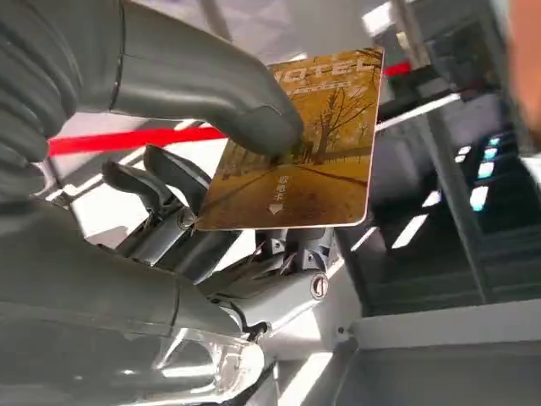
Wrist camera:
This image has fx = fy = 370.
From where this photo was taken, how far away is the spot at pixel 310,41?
110.2 centimeters
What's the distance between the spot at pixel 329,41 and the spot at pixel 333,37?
1.5 centimeters
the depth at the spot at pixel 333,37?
107.3 centimeters
